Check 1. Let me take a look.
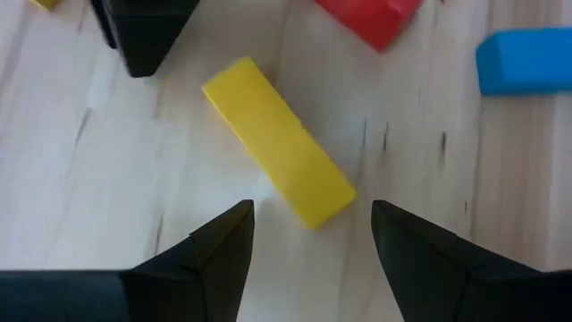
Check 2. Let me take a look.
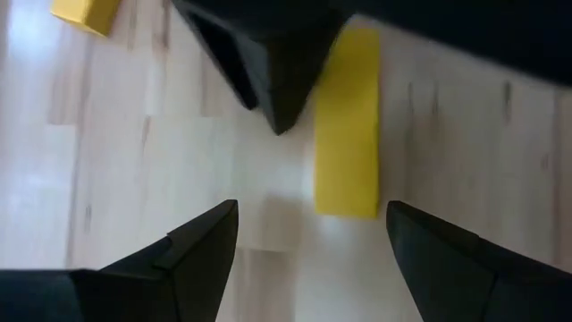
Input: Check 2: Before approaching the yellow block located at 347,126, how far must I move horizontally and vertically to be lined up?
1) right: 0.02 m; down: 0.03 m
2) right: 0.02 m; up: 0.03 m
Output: 2
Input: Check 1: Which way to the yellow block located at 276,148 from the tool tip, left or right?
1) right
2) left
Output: 2
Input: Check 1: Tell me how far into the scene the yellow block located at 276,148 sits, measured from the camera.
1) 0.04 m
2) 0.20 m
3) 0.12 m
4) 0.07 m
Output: 3
